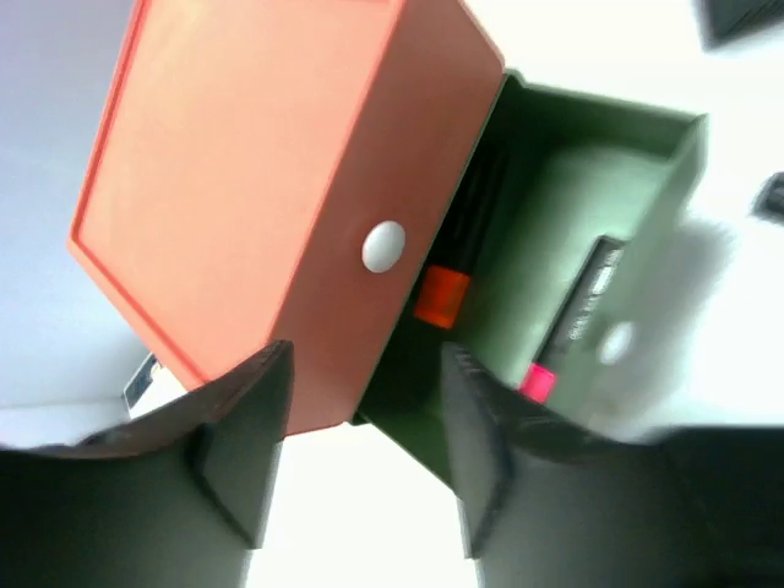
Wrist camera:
The green drawer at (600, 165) lies to the gripper's right.
The orange highlighter lies to the gripper's right.
Centering the tool tip on the white knob at (385, 241) calls for a sideways translation of 6mm right.
Along the tool axis, the white knob at (385, 241) sits beyond the tool tip by 52mm.
Looking down the gripper's axis, the fingertips are behind the green drawer by 126mm.
For the fingertips to be even with the orange highlighter, the arm must advance 112mm.
